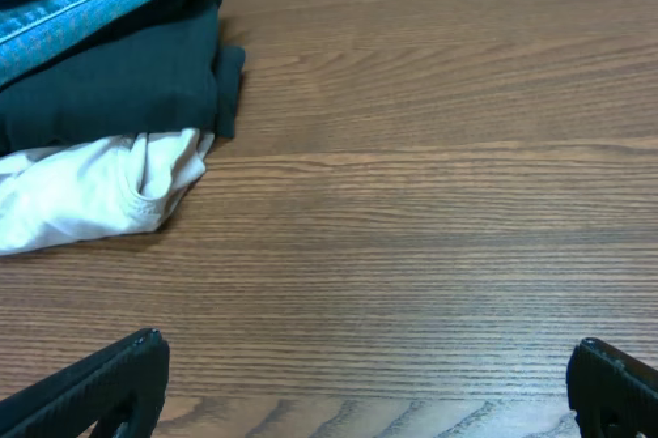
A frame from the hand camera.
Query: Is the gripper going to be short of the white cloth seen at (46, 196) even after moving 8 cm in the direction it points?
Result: Yes
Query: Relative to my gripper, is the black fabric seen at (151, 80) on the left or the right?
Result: Hmm, left.
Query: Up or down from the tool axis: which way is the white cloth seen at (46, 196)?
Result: In the gripper frame, pointing straight at the white cloth seen at (46, 196) requires the gripper to move down.
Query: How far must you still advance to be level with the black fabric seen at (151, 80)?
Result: Roughly 20.4 cm.
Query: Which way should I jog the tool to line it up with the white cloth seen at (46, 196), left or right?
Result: Going by the photo, left.
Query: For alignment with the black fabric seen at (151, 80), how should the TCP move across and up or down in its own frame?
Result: Move the gripper 14.0 cm left and 2.5 cm up.
